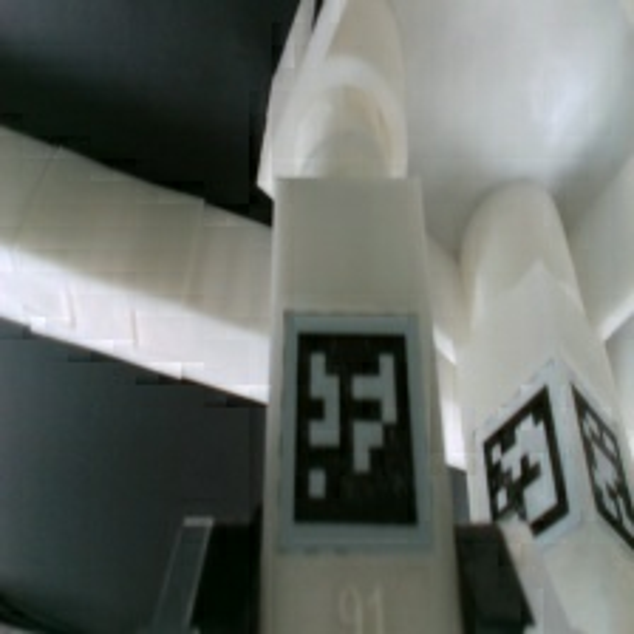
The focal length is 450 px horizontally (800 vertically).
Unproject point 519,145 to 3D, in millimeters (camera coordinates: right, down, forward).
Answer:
(64, -30, 145)

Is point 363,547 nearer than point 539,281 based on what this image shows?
Yes

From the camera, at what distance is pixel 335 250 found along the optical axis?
8.0 cm

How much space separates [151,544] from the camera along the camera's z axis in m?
0.283

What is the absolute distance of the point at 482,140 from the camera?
0.476 ft

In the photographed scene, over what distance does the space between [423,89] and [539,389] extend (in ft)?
0.198

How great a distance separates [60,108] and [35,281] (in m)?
0.036

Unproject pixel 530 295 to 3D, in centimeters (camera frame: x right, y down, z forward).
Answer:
(6.1, -0.3, 13.2)

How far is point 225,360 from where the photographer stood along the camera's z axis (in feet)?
0.509

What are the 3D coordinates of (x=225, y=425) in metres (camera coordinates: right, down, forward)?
(-0.048, 0.032, 0.224)

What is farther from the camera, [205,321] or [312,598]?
[205,321]

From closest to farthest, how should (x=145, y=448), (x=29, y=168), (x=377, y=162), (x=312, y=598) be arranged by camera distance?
(x=312, y=598), (x=377, y=162), (x=29, y=168), (x=145, y=448)

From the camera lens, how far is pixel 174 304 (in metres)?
0.147

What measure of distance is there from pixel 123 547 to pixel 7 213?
17.7cm

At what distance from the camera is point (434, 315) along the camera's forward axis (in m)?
0.148

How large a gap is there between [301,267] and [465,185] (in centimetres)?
9.3

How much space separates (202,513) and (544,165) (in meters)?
0.206

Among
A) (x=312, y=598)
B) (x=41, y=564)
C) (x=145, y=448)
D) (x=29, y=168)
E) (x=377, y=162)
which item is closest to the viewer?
(x=312, y=598)

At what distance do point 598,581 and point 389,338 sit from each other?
0.064 m

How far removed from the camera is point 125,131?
15.7cm

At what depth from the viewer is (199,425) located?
0.226 m

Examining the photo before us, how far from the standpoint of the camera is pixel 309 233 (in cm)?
8.1

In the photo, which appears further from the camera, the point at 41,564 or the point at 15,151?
the point at 41,564
